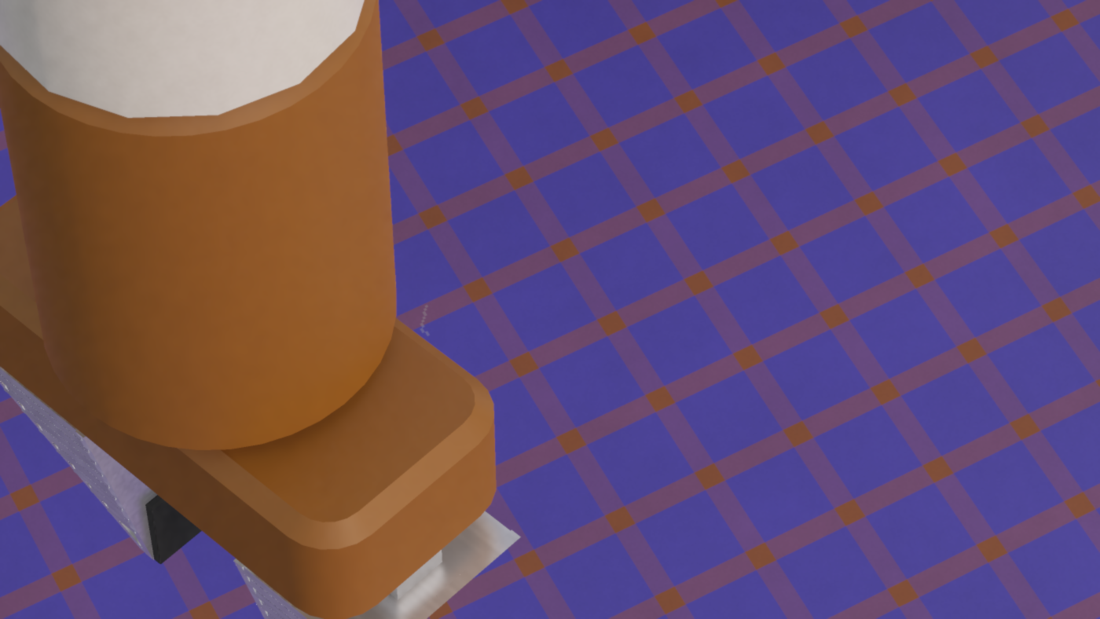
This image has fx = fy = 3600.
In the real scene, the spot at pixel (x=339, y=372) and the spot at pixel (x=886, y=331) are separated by 408 mm, point to point.
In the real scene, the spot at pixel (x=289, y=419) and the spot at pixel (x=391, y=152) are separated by 426 mm, point to point.
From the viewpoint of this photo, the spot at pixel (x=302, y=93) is 505 mm away.
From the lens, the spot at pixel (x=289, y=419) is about 557 mm away.
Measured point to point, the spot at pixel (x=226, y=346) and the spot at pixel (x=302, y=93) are 51 mm apart.
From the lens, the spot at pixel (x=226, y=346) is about 539 mm away.
